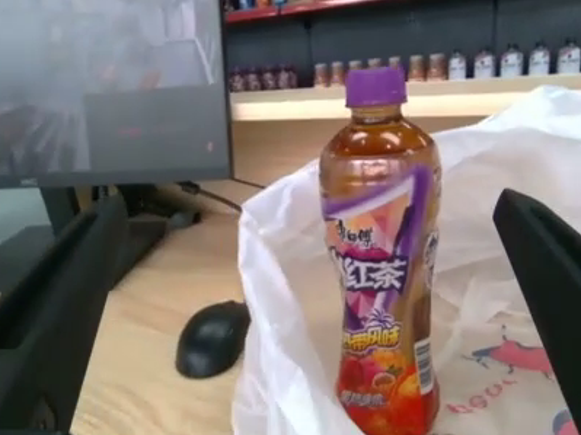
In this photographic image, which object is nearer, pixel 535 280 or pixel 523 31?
pixel 535 280

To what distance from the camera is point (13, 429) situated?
0.061 meters

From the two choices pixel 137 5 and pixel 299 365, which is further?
pixel 137 5

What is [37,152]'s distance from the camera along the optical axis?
561 mm

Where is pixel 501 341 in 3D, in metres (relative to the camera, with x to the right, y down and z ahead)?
(0.168, 0.099, 0.384)

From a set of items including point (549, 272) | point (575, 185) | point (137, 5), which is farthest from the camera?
point (137, 5)

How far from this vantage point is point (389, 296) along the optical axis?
10.32 inches

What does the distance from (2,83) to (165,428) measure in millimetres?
455

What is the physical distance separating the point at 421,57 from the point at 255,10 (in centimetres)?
66.4

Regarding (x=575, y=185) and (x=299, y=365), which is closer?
(x=299, y=365)

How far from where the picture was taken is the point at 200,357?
38.1cm

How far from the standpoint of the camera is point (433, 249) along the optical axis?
266 millimetres

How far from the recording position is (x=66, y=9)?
532 mm

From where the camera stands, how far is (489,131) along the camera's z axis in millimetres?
320

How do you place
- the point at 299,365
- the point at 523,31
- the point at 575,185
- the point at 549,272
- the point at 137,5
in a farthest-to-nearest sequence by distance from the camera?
the point at 523,31
the point at 137,5
the point at 575,185
the point at 299,365
the point at 549,272

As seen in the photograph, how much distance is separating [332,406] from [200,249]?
1.370 feet

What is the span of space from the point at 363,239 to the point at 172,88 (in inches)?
14.14

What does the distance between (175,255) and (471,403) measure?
1.300 ft

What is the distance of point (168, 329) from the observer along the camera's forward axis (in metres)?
0.448

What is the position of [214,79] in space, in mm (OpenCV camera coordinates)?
(-83, -150, 519)

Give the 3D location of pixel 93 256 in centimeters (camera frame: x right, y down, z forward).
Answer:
(-4.1, 0.8, 9.8)

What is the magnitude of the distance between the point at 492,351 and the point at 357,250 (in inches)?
7.59

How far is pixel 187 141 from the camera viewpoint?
531 millimetres
